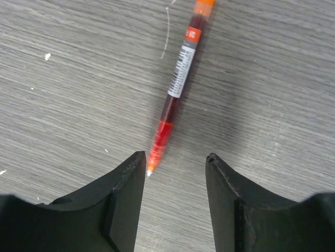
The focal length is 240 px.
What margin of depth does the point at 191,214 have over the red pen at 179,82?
3.9 cm
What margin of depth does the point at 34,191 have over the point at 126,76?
5.4 cm
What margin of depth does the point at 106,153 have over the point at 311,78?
4.8 cm
